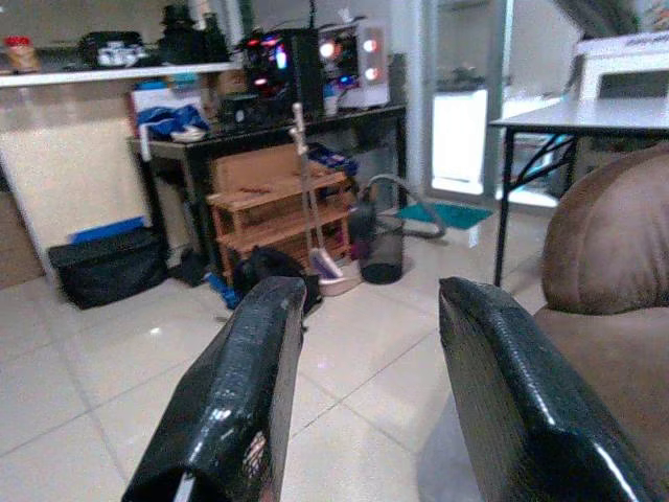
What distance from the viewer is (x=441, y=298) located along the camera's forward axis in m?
0.108

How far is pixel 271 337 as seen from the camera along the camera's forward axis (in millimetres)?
70

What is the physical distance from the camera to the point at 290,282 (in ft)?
0.308

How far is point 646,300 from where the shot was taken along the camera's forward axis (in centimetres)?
88.8

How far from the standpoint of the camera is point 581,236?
2.828 ft

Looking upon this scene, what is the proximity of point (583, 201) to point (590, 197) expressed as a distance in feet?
0.055

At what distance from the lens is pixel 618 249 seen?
33.90 inches

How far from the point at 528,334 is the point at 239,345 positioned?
4.7 centimetres

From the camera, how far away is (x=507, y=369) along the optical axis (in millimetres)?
66

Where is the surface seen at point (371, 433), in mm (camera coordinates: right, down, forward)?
(84, 466, 1086)

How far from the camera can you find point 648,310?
87.4 cm

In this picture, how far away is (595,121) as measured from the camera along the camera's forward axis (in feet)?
3.994

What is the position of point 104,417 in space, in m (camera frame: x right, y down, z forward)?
(-0.673, 0.481, 1.222)

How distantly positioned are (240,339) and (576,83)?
6.779 feet

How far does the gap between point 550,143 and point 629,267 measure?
2.127 feet

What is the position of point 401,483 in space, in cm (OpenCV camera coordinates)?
(14.1, 51.8, 94.6)
